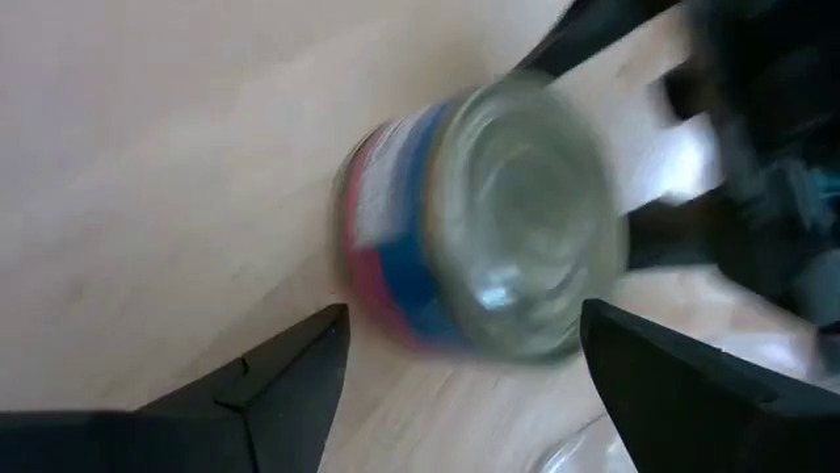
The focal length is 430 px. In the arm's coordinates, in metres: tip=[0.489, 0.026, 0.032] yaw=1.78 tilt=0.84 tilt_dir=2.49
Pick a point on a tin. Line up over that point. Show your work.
Tin: pixel (492, 230)
Where the gripper would land: (462, 315)
Error right in the image ≈ -0.005 m (measured in the arm's xy plane; from this camera angle, the point appears right of the landing spot)
Error up in the image ≈ 0.018 m
Image right, in the arm's axes = (cos(yaw), sin(yaw)) = (cos(1.78), sin(1.78)) = (-0.208, 0.978)
Image up, in the arm's axes = (-sin(yaw), cos(yaw)) = (-0.978, -0.208)
Move = error right * image right + error up * image up = -0.005 * (-0.208, 0.978) + 0.018 * (-0.978, -0.208) = (-0.017, -0.009) m
New position = tip + move = (0.489, 0.026) + (-0.017, -0.009) = (0.472, 0.017) m
Distance to move = sqrt((-0.017)^2 + (-0.009)^2) = 0.019 m
Lined up already (within 0.02 m)? 0.019 < 0.02, so yes
